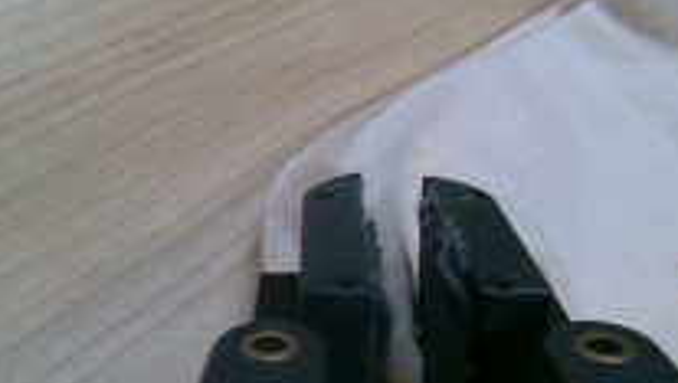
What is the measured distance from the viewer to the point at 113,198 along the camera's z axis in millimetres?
126

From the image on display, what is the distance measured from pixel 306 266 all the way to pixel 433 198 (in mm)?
24

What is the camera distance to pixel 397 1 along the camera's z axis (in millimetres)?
167

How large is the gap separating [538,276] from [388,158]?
0.044m

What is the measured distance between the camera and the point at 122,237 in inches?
4.82

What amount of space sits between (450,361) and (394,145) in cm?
4.6

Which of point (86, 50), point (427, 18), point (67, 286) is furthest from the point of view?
point (427, 18)

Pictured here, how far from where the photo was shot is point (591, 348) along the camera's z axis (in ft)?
0.240

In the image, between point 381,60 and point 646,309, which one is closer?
point 646,309

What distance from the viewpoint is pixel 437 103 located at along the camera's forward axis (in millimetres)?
132

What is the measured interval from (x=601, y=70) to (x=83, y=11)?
112 millimetres

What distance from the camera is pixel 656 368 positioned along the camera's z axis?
0.226 ft

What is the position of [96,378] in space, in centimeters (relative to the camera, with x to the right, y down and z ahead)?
(-3.8, 2.9, 10.9)

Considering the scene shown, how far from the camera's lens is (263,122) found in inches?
5.56

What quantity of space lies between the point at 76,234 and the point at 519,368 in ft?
0.259

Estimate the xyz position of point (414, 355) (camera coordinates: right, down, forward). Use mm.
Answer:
(10, 22, 93)

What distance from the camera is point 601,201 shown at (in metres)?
0.135

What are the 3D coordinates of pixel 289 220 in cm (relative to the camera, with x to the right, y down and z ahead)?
(-0.9, 0.5, 12.4)

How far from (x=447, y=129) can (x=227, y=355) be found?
7.0 centimetres

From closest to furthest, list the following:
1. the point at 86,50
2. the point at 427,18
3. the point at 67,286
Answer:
the point at 67,286, the point at 86,50, the point at 427,18

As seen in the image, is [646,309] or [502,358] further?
[646,309]

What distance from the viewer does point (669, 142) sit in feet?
0.498

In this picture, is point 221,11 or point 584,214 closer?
point 584,214
